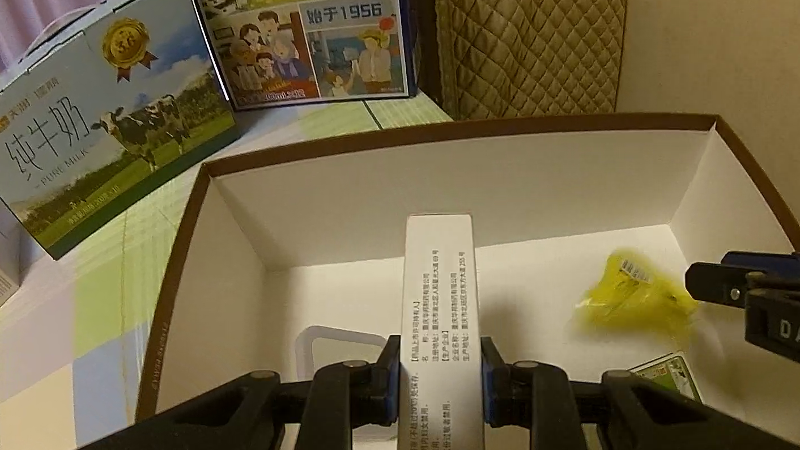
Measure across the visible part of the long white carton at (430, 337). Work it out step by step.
True span ≈ 2.5 cm
Edges: (401, 337), (479, 337)
Span in pixels = 479 - 401 = 78 px
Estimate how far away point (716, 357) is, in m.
0.255
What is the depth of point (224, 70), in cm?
40.4
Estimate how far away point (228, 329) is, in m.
0.235
